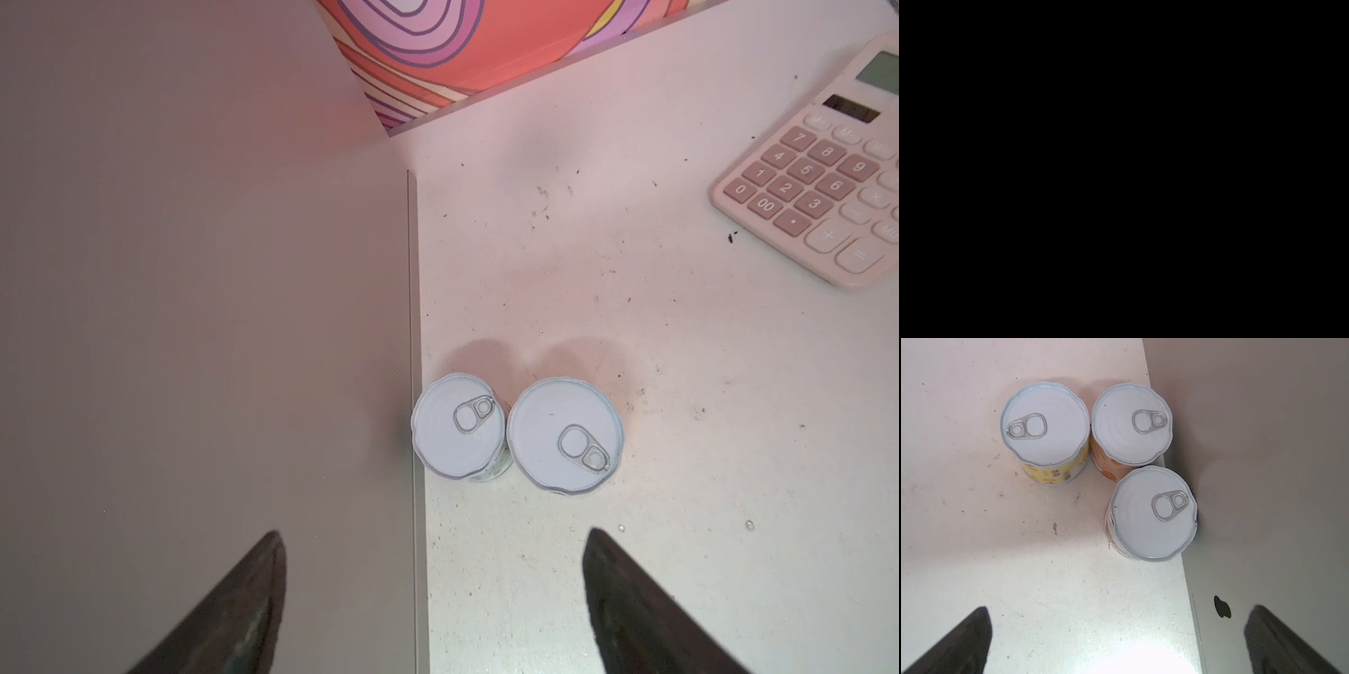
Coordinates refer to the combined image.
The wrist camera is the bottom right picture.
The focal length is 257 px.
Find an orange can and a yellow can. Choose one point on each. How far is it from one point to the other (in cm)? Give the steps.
Orange can: pixel (1130, 424), depth ≈ 22.9 cm
Yellow can: pixel (1044, 422), depth ≈ 21.9 cm
Offset across the image ≈ 7.4 cm
Depth offset = 22.9 − 21.9 = 1.0 cm
Total distance = √(offset across the image² + depth offset²) = √(7.4² + 1.0²) = 7.5 cm
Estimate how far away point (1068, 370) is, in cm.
30.4
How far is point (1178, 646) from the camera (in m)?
0.245
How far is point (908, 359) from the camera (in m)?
0.283
